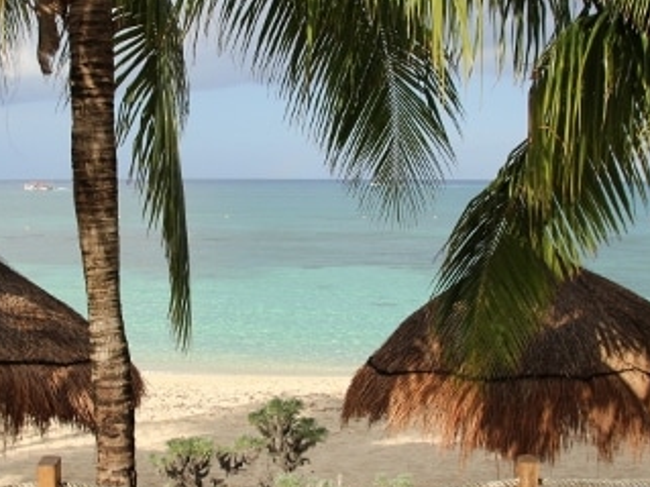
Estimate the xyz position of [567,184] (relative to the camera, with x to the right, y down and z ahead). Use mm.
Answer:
(933, -227, 4308)

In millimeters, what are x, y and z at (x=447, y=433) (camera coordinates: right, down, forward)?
(682, 1063, 6165)

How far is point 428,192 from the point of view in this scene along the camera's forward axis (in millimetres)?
5444

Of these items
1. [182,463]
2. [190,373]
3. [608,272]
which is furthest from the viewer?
[608,272]

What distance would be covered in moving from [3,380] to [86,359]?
0.51 m

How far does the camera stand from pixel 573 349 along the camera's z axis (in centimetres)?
630

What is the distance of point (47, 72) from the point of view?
14.0 ft

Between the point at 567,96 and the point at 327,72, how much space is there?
1.45m

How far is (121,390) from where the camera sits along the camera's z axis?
4.32 metres

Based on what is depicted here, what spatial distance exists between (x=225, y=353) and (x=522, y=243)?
18.9 m

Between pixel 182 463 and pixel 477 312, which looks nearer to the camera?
pixel 477 312

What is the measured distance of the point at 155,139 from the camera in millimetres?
4990

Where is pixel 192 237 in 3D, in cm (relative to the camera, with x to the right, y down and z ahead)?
(-773, -36, 6331)

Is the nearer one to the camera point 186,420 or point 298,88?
point 298,88

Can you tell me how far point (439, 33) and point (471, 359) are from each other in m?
2.00

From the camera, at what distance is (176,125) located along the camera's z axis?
504 centimetres

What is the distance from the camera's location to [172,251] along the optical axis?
530 cm

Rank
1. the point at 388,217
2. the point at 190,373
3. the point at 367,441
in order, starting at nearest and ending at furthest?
the point at 388,217, the point at 367,441, the point at 190,373

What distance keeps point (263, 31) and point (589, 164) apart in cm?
151

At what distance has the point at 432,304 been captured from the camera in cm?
617

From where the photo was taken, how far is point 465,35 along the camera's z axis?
300 centimetres

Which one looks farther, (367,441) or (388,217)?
(367,441)

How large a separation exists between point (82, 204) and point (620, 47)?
2.15 meters
